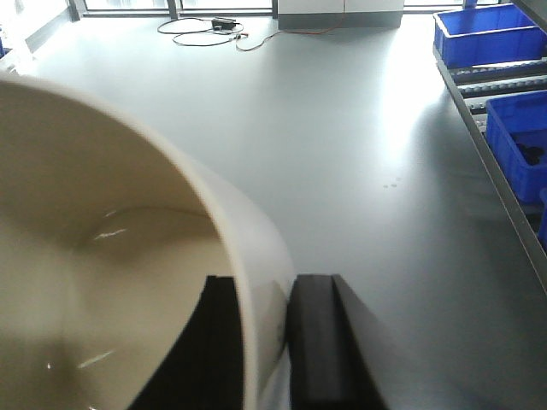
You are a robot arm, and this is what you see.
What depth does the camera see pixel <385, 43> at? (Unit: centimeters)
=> It's 275.4 cm away.
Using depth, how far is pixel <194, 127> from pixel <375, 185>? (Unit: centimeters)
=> Roughly 93.0 cm.
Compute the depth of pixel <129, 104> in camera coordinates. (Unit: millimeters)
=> Pixel <129, 104> sits about 2256 mm away.
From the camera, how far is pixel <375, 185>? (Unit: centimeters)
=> Its depth is about 167.3 cm.
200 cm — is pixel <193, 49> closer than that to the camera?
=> No.
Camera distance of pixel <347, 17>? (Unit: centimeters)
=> Roughly 295.4 cm.
